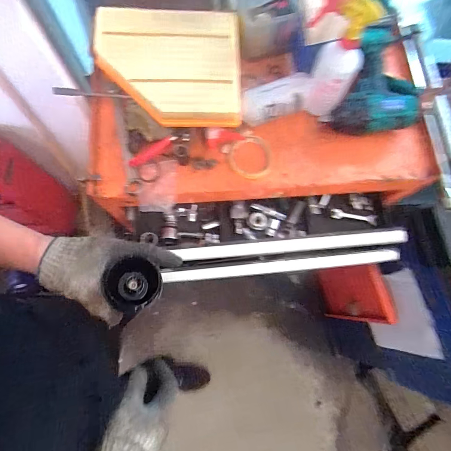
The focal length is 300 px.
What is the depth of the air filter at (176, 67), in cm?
56.7
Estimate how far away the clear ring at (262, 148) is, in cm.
59.3
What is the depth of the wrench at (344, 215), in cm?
70.3
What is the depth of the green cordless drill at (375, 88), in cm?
57.5
